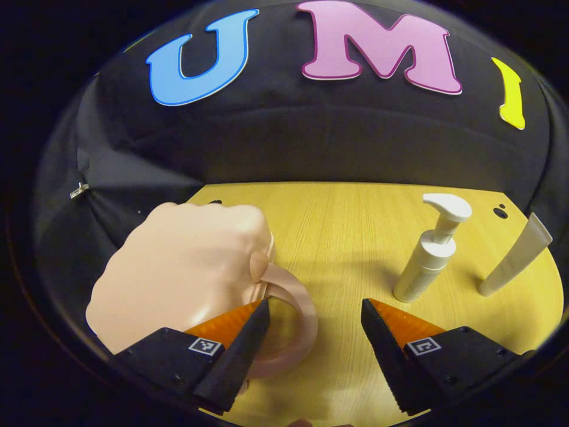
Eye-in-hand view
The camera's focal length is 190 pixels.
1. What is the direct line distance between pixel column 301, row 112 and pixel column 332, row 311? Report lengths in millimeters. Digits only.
418
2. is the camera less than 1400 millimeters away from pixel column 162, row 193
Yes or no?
yes
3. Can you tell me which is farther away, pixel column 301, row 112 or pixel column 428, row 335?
pixel column 301, row 112
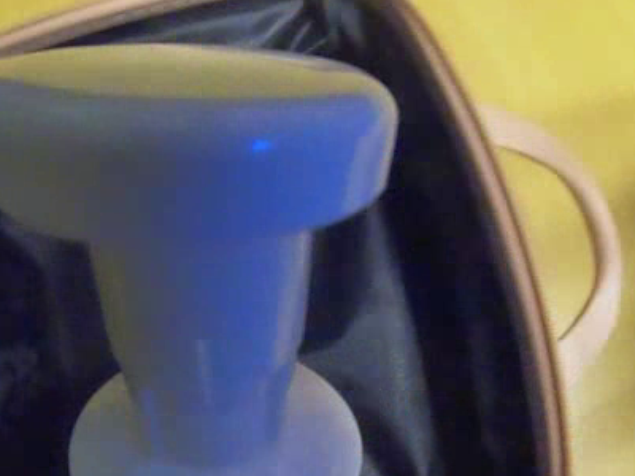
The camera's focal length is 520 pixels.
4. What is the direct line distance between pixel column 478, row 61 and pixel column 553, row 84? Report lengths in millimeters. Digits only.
54
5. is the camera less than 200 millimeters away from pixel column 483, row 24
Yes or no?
no
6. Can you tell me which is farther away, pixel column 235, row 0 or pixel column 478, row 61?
pixel column 478, row 61
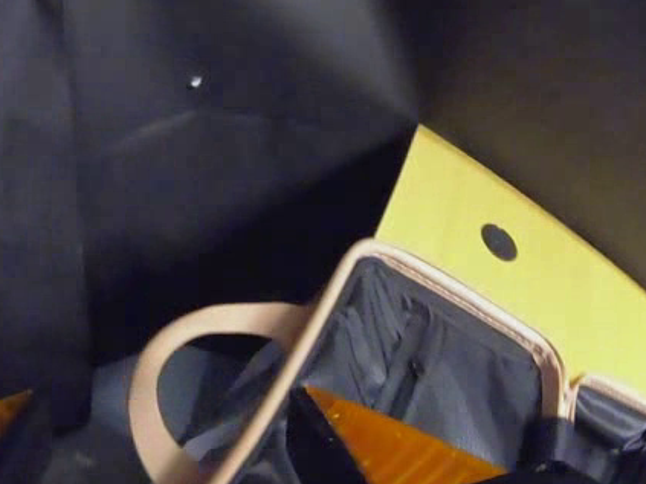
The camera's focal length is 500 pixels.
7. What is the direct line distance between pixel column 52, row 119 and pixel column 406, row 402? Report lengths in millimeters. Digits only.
351
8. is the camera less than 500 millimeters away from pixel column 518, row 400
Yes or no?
yes
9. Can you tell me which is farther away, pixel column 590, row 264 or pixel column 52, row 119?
pixel column 590, row 264
